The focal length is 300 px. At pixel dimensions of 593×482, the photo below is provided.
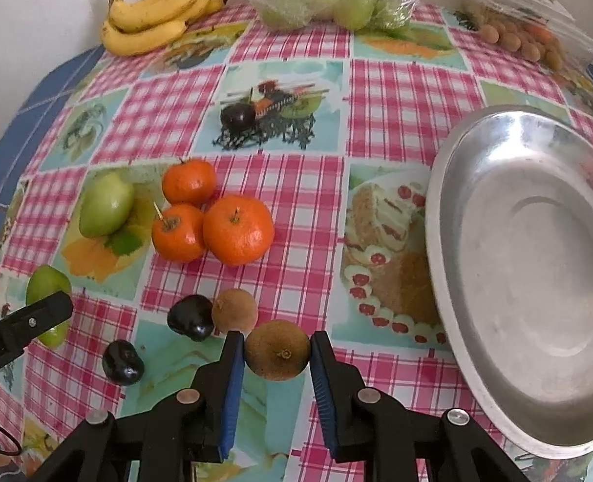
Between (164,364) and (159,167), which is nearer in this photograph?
(164,364)

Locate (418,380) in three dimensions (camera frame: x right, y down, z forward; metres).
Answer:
(0.066, 0.072, 0.137)

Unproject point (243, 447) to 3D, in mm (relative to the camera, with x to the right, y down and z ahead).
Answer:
(-27, 111, 132)

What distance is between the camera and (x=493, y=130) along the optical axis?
0.566 feet

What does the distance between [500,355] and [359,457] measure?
123mm

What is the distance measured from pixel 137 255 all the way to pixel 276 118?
0.482ft

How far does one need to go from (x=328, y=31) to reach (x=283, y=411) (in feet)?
1.138

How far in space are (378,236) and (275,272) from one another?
6.4cm

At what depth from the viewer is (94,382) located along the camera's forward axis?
0.156m

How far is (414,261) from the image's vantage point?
163 mm

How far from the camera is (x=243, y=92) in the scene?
241 millimetres

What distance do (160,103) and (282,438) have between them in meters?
0.303

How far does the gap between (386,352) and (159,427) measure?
0.120 meters

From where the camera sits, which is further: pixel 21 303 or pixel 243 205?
pixel 21 303

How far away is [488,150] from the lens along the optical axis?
17.9cm

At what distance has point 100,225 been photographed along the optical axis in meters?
0.181

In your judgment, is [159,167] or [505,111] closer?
[505,111]

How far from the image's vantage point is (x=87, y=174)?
0.777ft

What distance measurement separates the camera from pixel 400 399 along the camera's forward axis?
134 millimetres

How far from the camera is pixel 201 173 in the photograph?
0.586 ft

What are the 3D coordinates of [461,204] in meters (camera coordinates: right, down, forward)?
(0.106, -0.025, 0.171)
